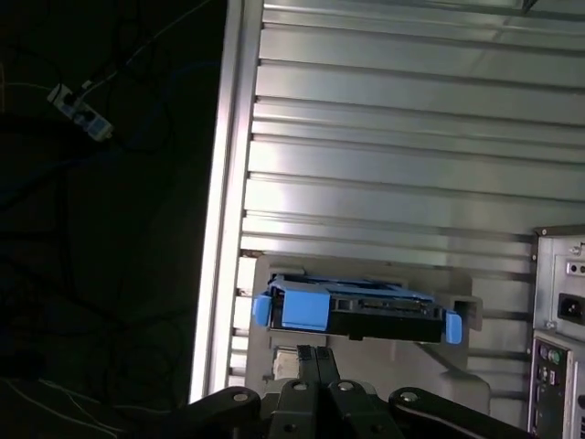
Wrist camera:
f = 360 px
Tell me how far it is between the disk located at column 356, row 311 and the grey holder plate located at column 366, row 275. Give it in centimeters.
15.1
Is the disk located at column 356, row 311 at a shallower depth than pixel column 24, row 87?
Yes.
Pixel column 560, row 248 is how far from the camera? Give it in centimeters.
34.5
From the camera's point of view, is pixel column 25, row 160 or the grey holder plate located at column 366, row 275 farther away?
pixel column 25, row 160
Which is farther out, pixel column 188, row 284 or pixel column 225, row 165?
pixel column 188, row 284
Say the depth of pixel column 68, row 174. Give it in centimeters.
119.1
How far off is pixel column 47, row 257 from whoever took this picture? Give it in centimeters.
118.0
